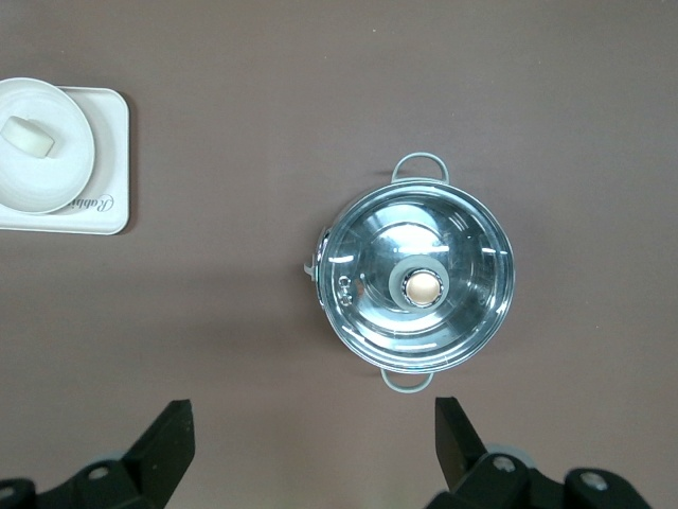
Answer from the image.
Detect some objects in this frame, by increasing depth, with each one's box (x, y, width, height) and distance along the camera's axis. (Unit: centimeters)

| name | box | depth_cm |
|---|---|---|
| silver cooking pot | [305, 153, 210, 239] | 46.0 |
| white plate | [0, 78, 94, 136] | 63.2 |
| white tray | [0, 87, 129, 148] | 63.3 |

